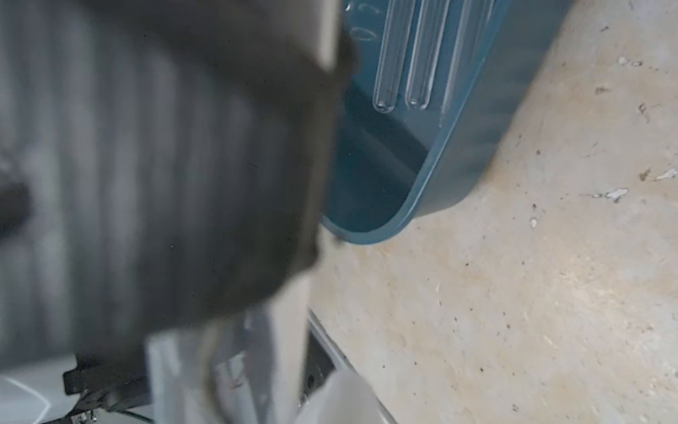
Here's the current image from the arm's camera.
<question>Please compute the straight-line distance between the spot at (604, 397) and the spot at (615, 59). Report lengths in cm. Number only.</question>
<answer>13.7</answer>
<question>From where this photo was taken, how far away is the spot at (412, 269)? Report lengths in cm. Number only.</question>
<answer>32.9</answer>
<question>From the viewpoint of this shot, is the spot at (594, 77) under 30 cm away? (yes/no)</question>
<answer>yes</answer>
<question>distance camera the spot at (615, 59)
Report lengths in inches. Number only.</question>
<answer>8.8</answer>
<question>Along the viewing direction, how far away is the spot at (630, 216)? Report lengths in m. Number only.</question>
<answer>0.228</answer>
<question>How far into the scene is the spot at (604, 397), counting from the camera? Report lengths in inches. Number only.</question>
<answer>9.7</answer>
